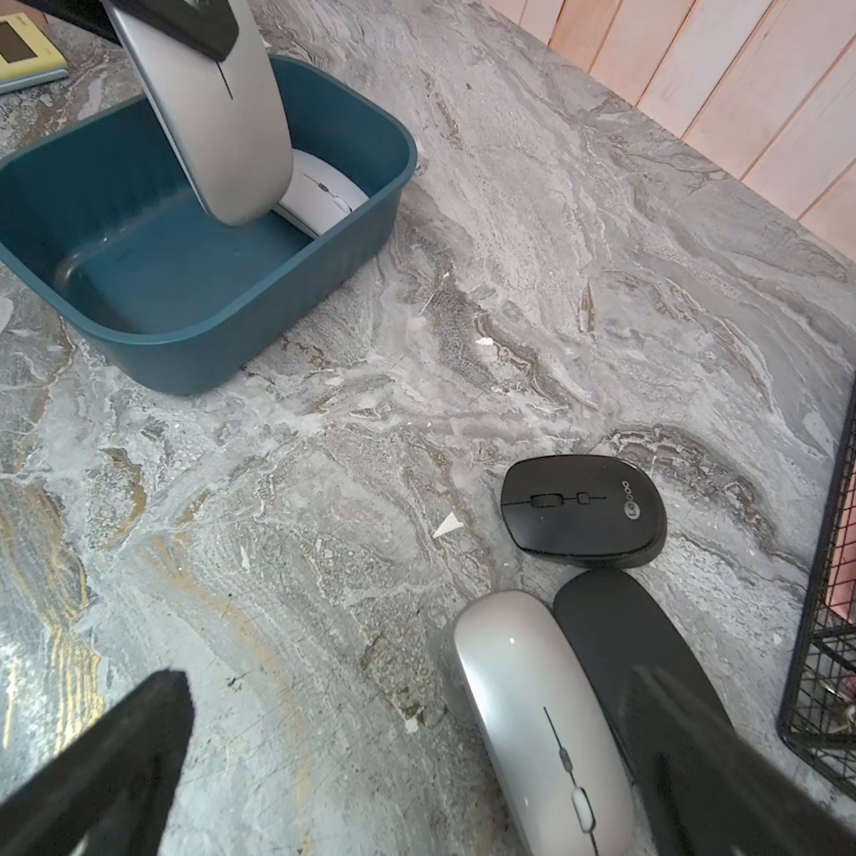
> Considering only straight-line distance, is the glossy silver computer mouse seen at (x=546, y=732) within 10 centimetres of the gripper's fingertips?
No
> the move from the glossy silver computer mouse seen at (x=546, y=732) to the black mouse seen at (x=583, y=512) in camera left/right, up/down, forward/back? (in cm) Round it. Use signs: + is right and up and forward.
(3, 8, 5)
